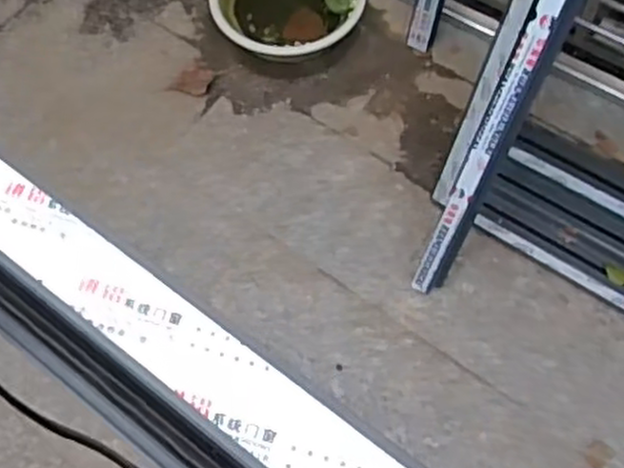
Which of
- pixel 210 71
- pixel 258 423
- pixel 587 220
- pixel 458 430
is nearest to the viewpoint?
pixel 258 423

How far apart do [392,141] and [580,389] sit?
641 mm

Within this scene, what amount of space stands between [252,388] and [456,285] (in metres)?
1.29

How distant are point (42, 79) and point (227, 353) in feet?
5.37

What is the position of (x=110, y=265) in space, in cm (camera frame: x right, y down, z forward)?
(-8.4, 1.3, 31.5)

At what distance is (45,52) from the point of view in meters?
1.80

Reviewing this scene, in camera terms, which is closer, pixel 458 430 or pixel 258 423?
pixel 258 423

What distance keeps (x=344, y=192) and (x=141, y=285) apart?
1.34 meters

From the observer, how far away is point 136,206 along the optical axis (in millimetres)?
1547

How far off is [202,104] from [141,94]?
149 mm

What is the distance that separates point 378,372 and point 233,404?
3.978 feet

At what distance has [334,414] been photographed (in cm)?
28.8

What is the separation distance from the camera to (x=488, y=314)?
151.9 centimetres

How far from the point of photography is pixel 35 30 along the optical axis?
5.999 ft

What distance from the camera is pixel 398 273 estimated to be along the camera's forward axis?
5.051 ft

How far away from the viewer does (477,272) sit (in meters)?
1.56

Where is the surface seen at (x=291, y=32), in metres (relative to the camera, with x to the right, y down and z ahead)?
(-0.047, -0.467, 1.734)

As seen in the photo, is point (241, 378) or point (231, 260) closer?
point (241, 378)

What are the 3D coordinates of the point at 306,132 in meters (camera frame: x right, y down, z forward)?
(-0.014, -0.235, 1.731)

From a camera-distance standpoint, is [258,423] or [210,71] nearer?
[258,423]

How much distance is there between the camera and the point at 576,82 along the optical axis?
5.803ft

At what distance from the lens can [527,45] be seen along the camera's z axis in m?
1.14

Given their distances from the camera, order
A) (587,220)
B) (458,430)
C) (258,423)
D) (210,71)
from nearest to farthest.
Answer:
(258,423) < (458,430) < (587,220) < (210,71)
